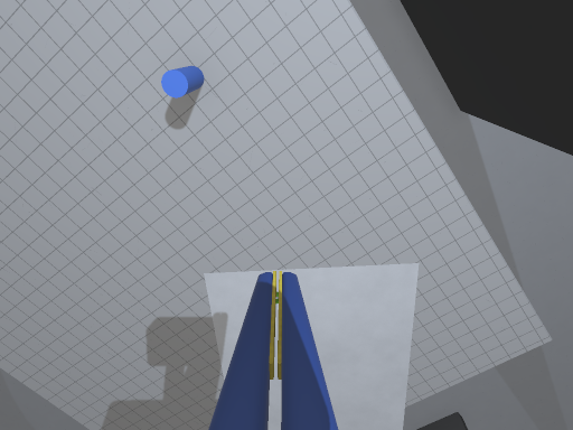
(1) Could you figure out which of the cylinder at pixel (181, 81) and the spot at (80, 125) is farther away?
Solution: the spot at (80, 125)
(2) quick q: the spot at (102, 377) under 99 cm from the cam? Yes or no?
Solution: yes
(3) From the camera's point of view, is the spot at (415, 187) or the spot at (396, 49) farther away?
Solution: the spot at (396, 49)
(4) Using depth, how far is the spot at (80, 125) from the spot at (396, 49)?
Solution: 104.7 cm
(5) Guess how far the spot at (414, 386) is from the lens.
Solution: 52.2 cm
(6) depth of the spot at (508, 297)
Solution: 45.5 cm
